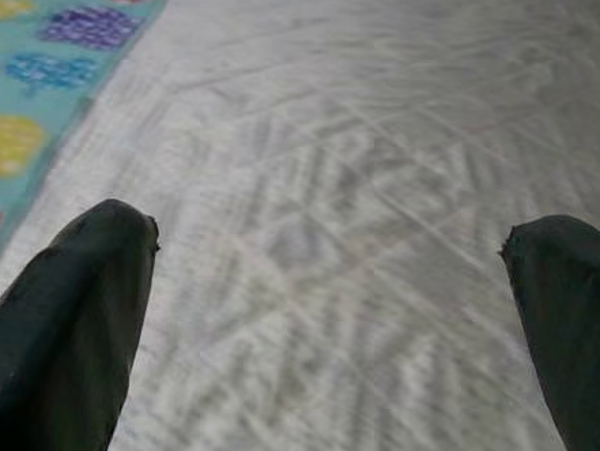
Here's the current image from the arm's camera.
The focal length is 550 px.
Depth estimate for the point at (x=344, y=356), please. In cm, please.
49.7
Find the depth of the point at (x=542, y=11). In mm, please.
1146
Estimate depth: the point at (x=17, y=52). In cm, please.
79.5
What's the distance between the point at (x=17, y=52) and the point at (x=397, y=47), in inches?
23.9
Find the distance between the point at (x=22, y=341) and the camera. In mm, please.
60
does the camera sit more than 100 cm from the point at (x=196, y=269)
no
